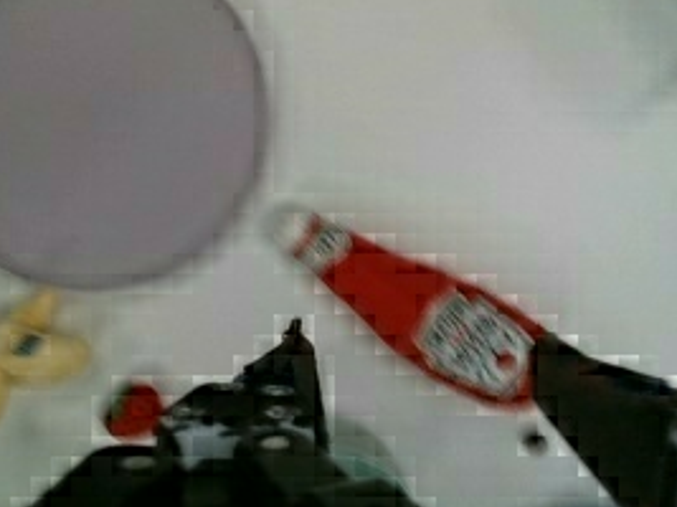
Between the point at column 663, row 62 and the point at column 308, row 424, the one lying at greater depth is the point at column 663, row 62.
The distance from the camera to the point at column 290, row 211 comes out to 22.5 inches.
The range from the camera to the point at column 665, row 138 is 23.7 inches.
